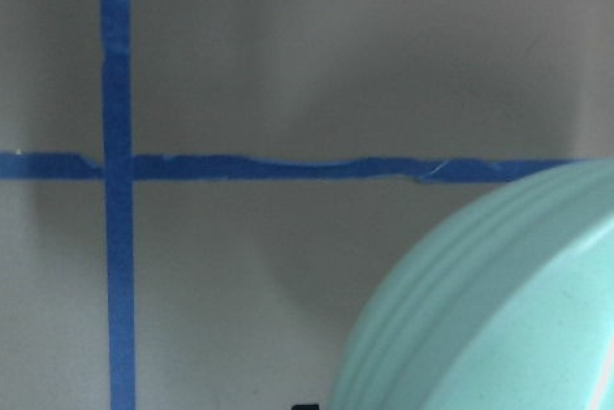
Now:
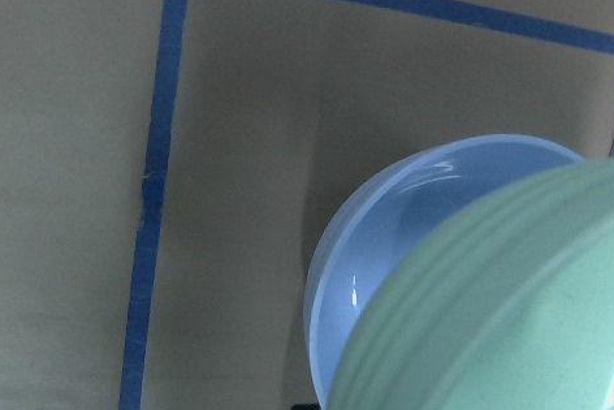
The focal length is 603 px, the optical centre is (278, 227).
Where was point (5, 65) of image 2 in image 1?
out of view
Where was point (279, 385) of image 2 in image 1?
out of view
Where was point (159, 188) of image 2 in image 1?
out of view
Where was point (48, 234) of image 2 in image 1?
out of view
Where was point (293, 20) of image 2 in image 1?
out of view
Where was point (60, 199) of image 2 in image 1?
out of view
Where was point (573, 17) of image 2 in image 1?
out of view
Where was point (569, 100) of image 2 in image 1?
out of view
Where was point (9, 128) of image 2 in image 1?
out of view
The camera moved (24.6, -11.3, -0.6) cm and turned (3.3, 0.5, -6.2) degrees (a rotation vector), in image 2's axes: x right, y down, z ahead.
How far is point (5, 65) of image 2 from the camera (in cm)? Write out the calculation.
Match in image 1: out of view, so can't triangulate
Depth: about 24.7 cm
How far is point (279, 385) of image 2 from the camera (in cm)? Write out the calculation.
Match in image 1: out of view, so can't triangulate
Depth: about 30.6 cm
